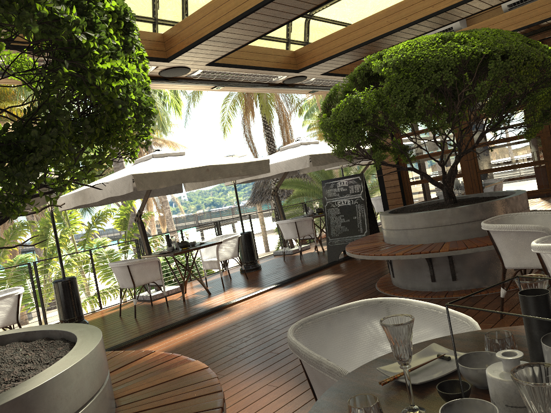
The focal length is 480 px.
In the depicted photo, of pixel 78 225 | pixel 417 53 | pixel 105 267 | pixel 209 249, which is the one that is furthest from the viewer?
pixel 105 267

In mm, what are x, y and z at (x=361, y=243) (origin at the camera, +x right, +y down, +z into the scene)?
(1052, 570, 5848)

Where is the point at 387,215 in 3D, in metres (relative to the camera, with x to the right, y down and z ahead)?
(1.27, 0.20, 5.38)

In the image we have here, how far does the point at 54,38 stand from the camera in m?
1.33

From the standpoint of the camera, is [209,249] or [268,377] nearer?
[268,377]

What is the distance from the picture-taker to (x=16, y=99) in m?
21.5

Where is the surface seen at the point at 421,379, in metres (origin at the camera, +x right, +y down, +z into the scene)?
(0.39, 0.49, 1.28)

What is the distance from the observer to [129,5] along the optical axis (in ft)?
16.7

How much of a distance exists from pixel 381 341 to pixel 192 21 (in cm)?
394

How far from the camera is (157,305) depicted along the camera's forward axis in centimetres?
715

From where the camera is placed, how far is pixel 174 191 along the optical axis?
29.4 feet

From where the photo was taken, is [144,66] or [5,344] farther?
[5,344]

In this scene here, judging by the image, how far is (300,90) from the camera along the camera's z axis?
817 centimetres

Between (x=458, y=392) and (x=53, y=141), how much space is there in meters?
1.26

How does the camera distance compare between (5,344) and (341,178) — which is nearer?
(5,344)

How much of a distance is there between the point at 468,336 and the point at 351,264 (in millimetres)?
6053

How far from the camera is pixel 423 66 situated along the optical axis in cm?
433

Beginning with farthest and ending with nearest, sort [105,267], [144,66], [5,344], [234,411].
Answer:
[105,267]
[234,411]
[5,344]
[144,66]

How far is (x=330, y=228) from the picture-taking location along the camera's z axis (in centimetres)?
811

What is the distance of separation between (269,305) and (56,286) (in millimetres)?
2890

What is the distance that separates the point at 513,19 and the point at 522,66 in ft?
10.7

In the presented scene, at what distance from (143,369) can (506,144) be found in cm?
703

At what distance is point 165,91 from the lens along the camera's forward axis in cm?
2849
